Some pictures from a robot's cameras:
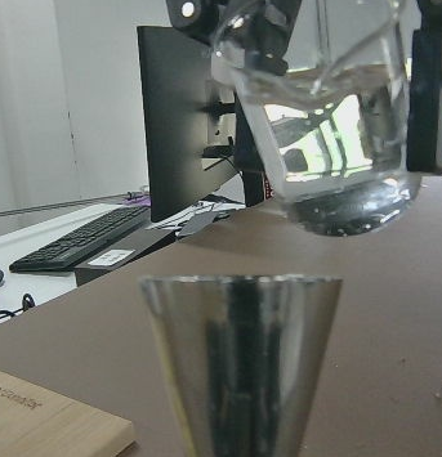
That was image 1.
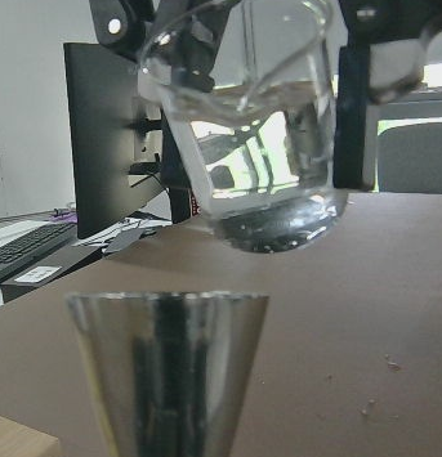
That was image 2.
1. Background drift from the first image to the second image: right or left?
left
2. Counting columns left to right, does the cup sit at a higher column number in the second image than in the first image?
no
